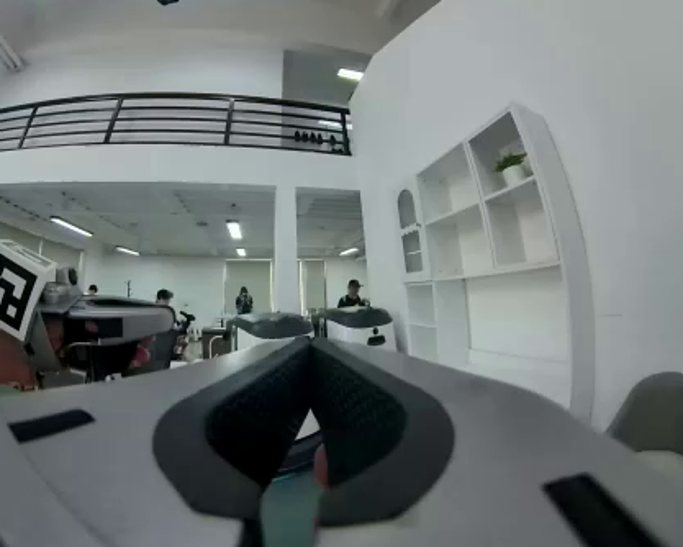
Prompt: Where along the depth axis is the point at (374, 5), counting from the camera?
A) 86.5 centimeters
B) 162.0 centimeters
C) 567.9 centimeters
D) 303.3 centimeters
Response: D

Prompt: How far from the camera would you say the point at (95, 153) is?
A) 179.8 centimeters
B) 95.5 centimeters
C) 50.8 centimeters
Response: A

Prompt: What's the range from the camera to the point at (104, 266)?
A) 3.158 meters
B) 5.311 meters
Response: B

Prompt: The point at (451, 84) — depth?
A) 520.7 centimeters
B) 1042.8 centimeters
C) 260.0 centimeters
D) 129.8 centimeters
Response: D

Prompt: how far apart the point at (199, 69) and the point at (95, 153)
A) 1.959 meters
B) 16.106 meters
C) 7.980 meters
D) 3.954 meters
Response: A

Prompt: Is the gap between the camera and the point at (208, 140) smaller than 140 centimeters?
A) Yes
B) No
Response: B

